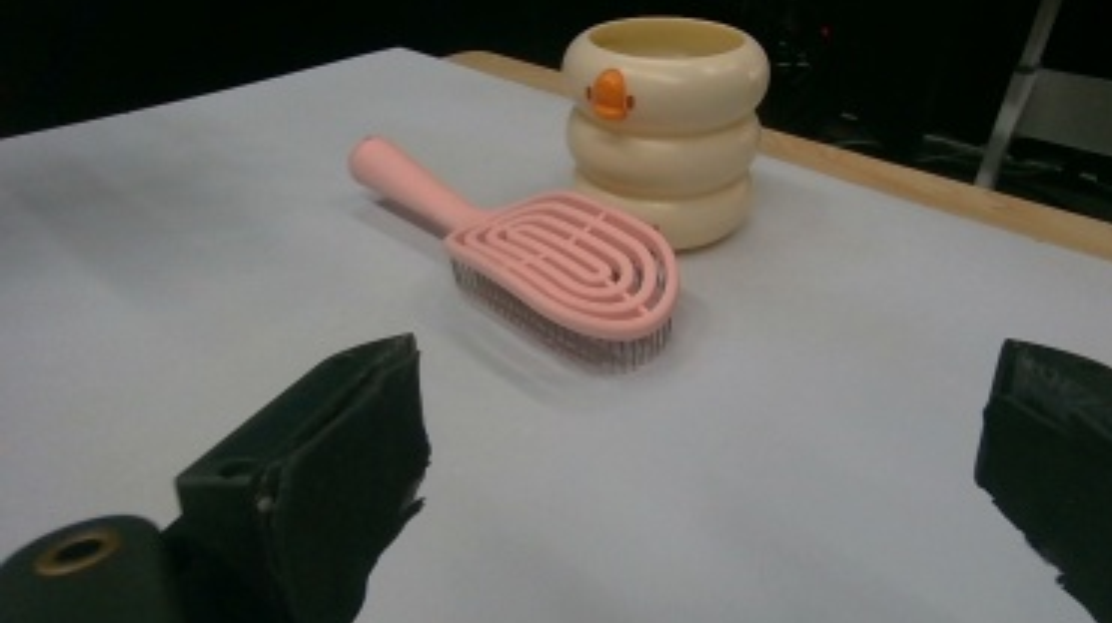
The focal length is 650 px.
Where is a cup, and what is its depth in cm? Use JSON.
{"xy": [663, 73], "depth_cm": 28.9}
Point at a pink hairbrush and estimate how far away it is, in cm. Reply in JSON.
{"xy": [561, 262], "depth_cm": 28.4}
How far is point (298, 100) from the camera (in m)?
0.530
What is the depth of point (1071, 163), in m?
1.806
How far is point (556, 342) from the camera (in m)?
0.289
